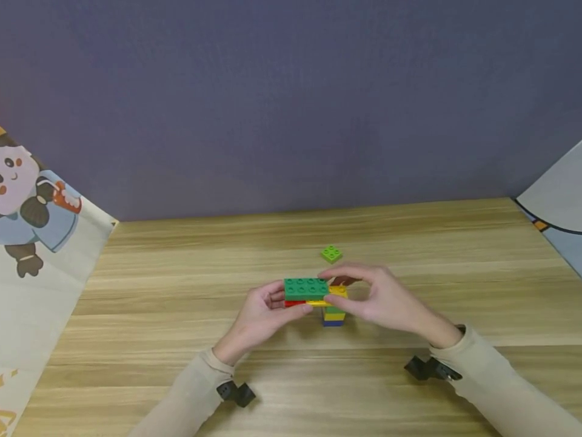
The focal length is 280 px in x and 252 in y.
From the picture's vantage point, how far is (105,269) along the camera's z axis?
619 mm

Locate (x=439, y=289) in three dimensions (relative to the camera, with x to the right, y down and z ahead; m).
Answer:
(0.276, 0.149, 0.564)

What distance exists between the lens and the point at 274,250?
639mm

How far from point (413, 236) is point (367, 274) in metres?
0.305

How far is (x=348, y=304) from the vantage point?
0.394 m

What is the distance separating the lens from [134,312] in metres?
0.545

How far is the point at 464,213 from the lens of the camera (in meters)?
0.695

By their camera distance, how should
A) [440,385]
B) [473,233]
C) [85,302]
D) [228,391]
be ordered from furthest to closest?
[473,233], [85,302], [440,385], [228,391]

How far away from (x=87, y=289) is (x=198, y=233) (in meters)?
0.277

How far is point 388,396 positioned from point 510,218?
20.60 inches

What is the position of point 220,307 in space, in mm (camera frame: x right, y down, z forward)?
(-142, 198, 557)

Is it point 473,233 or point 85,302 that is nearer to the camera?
point 85,302

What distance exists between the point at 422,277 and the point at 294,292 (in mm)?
304

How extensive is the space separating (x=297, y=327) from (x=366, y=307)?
7.50 inches

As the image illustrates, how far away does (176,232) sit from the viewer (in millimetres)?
685

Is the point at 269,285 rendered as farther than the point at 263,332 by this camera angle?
Yes

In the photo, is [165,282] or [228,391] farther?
[165,282]

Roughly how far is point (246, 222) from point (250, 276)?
16.4cm

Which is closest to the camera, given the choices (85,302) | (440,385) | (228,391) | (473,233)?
(228,391)

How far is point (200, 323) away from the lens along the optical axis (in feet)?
1.750

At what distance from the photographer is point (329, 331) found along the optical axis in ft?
1.706

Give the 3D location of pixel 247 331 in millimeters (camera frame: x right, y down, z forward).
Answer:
(-60, 175, 389)

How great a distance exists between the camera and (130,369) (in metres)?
0.472
